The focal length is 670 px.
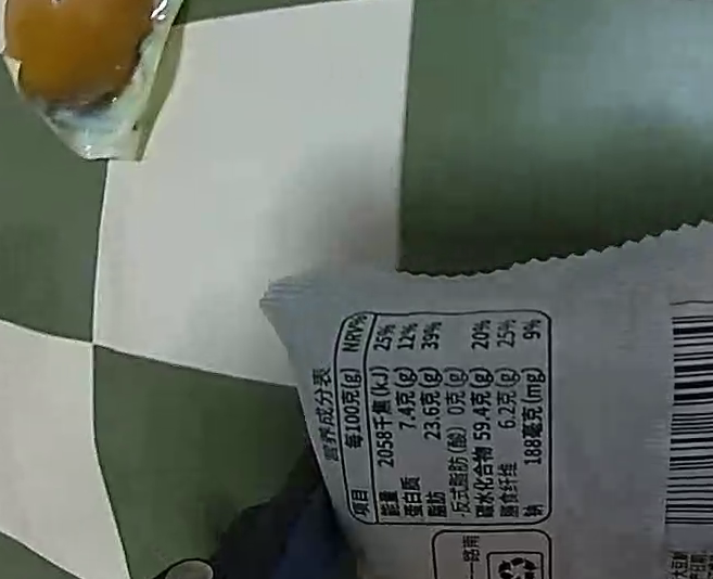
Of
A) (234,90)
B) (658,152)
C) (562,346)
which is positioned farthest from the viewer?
(234,90)

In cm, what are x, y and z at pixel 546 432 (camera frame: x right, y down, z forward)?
(2.3, 1.8, 8.0)

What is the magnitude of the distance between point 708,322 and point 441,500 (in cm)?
4.1

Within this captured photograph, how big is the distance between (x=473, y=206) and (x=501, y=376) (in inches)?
1.98

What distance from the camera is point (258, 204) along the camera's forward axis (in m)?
0.144

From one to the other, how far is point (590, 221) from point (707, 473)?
0.053 m

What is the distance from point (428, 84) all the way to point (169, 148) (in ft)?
0.216

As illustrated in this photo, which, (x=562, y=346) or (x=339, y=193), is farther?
(x=339, y=193)

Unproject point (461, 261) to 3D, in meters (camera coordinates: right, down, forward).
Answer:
(0.020, -0.005, 0.125)

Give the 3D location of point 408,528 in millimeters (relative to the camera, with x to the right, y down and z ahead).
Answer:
(6, 32, 88)

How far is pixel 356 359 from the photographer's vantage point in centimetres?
8.7

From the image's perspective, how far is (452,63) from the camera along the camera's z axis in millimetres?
125

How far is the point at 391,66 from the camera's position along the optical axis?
13.0 centimetres

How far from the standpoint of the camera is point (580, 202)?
115mm

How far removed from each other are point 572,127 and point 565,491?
6.7 cm

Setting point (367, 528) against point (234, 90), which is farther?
point (234, 90)

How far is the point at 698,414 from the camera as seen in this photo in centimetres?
7.5

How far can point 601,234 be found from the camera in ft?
0.372

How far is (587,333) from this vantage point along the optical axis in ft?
0.255

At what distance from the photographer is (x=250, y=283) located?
0.480ft

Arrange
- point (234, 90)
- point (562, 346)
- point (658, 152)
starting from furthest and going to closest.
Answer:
point (234, 90) > point (658, 152) > point (562, 346)

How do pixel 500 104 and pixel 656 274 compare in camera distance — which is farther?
pixel 500 104

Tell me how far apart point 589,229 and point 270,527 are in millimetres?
74
